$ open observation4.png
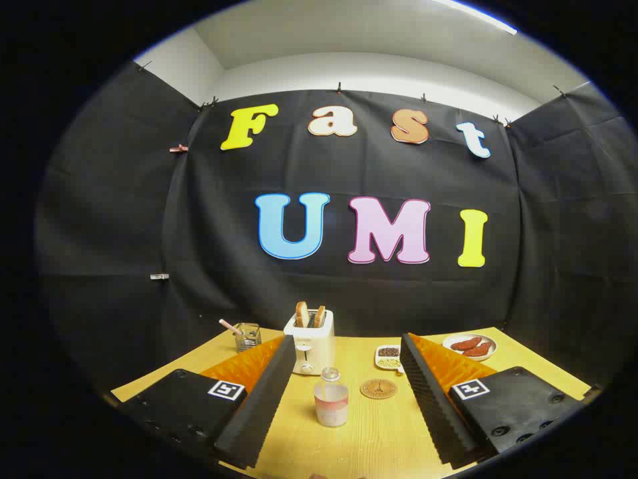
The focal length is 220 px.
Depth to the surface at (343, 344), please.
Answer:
67.3 centimeters
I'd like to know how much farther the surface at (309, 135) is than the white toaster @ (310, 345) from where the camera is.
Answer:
46.8 centimeters
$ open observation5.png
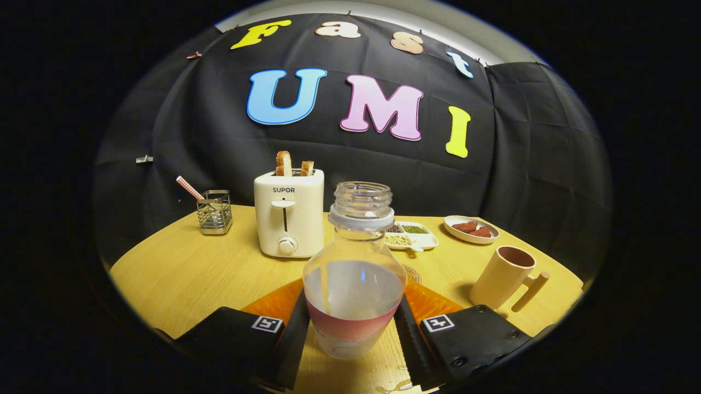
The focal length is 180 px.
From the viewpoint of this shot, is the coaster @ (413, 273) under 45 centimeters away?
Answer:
yes
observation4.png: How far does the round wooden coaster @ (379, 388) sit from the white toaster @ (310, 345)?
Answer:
21.2 centimeters
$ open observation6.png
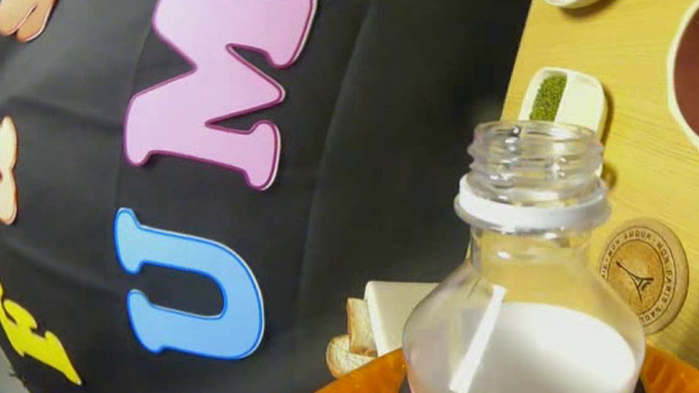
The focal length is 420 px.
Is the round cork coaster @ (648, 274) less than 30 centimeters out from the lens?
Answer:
yes
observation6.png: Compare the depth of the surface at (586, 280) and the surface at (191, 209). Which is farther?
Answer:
the surface at (191, 209)
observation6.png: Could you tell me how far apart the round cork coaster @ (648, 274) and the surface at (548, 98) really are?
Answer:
24.5 centimeters
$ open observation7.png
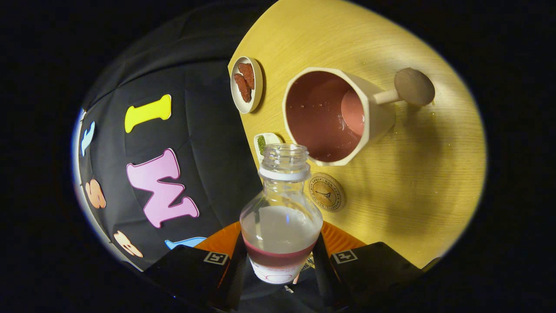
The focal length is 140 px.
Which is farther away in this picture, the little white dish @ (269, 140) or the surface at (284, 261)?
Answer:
the little white dish @ (269, 140)
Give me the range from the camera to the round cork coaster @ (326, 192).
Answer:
25.5 centimeters
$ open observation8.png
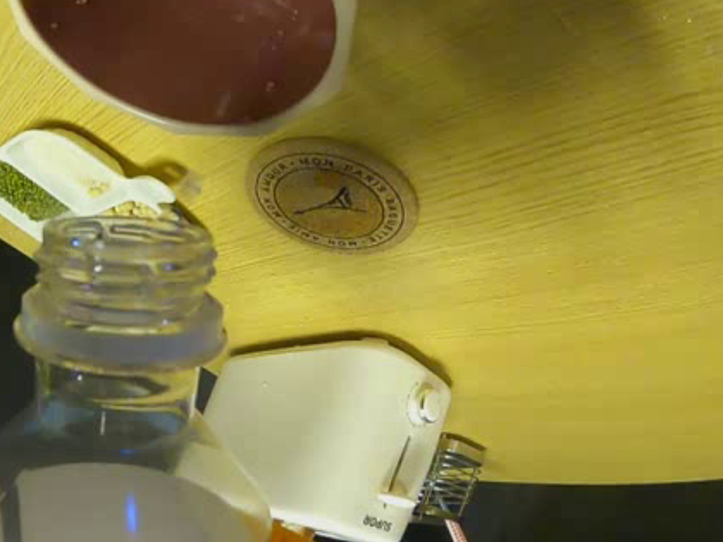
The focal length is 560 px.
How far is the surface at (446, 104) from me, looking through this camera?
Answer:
23.8 centimeters
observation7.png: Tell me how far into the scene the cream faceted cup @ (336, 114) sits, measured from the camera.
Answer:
15.7 centimeters
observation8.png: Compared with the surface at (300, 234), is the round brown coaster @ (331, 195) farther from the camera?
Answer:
no
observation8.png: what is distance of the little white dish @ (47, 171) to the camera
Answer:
32.4 centimeters
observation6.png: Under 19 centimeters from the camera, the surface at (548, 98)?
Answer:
no
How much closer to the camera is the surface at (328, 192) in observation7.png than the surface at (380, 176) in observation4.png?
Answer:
63.0 centimeters
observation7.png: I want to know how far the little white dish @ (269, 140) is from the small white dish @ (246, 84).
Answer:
20.0 centimeters
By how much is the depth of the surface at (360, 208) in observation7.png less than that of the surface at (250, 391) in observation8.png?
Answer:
23.8 centimeters
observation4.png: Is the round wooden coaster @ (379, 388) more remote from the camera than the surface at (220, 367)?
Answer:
yes
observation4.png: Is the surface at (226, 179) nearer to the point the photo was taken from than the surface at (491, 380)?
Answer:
no
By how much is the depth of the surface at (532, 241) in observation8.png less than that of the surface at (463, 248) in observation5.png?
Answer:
7.3 centimeters
